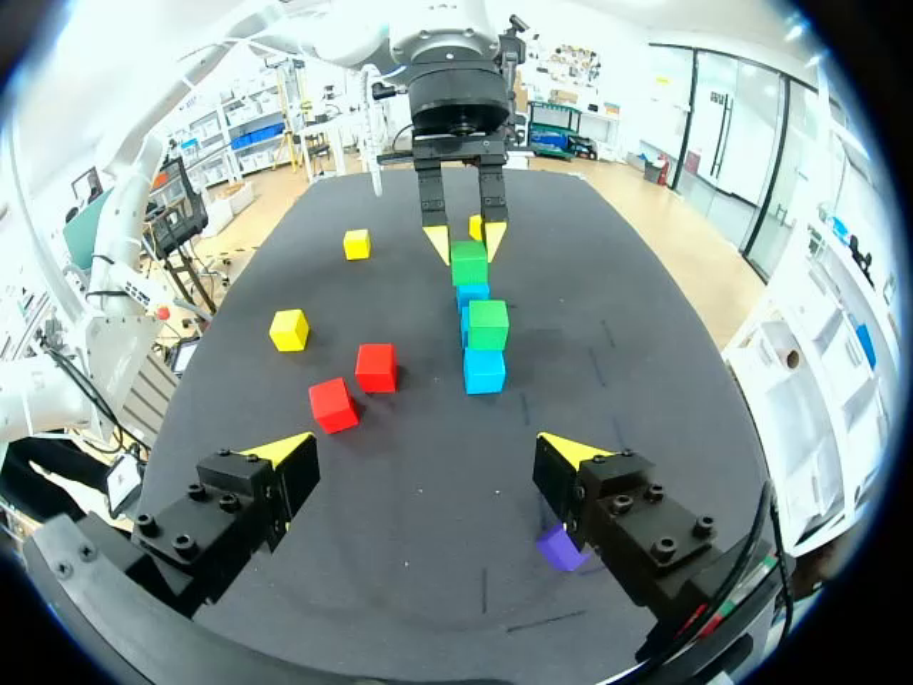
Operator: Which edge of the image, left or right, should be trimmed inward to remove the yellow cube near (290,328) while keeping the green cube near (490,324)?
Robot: left
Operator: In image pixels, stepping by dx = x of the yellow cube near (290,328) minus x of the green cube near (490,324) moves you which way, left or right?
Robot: left
